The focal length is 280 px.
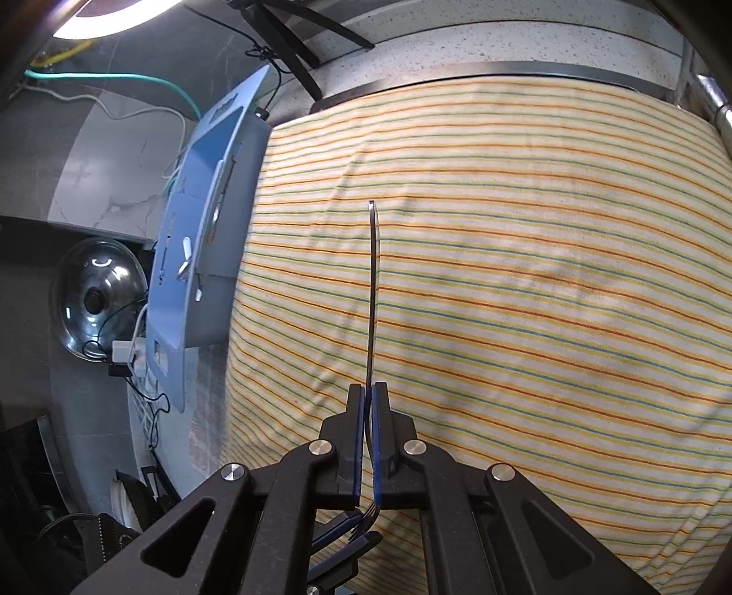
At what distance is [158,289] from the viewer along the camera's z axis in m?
0.312

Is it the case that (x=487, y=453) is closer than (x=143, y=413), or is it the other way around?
(x=487, y=453)

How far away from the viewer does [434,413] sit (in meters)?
0.138

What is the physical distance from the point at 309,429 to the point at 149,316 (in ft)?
0.958

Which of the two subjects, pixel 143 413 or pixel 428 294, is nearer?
pixel 428 294

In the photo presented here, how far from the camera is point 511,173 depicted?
0.120 meters

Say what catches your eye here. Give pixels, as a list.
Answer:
- steel pot lid (99, 298)
- fork (373, 298)

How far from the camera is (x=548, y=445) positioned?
0.334 feet

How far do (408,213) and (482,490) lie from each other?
14.1 cm

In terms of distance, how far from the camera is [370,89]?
22.3cm

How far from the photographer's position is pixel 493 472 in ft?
0.218

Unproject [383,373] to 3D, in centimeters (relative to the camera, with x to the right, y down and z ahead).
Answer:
(0.9, 3.0, 15.6)

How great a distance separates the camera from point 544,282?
0.363 feet

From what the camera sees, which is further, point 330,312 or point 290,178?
point 290,178

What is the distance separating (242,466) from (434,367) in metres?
0.103

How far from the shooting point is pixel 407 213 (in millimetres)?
154

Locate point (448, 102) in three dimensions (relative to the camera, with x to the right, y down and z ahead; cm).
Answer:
(5.2, -14.2, 14.0)

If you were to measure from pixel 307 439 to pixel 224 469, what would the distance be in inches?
4.83
